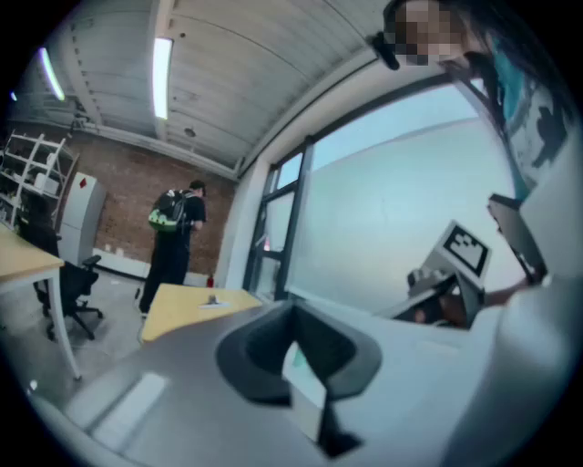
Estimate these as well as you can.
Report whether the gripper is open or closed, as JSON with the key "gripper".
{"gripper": "closed"}
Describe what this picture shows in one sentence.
A fisheye view from a gripper shows a workshop or office with a brick wall, large windows, tables, a black office chair, a person standing in dark clothes, and another person with a blurred face at the upper right.
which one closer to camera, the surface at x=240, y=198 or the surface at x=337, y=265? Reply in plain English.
Of the surface at x=240, y=198 and the surface at x=337, y=265, the shallower in depth is the surface at x=337, y=265.
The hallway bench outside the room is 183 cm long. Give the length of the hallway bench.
183 cm
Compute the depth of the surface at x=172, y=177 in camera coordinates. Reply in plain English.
The camera is separated from the surface at x=172, y=177 by 2.14 m.
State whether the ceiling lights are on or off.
On
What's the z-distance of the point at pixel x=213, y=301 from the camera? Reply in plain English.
Seen from the camera, the point at pixel x=213, y=301 lies at a depth of 0.63 m.
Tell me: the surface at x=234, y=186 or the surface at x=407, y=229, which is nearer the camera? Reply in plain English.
From the camera's viewpoint, the closer of the surface at x=234, y=186 and the surface at x=407, y=229 is the surface at x=407, y=229.
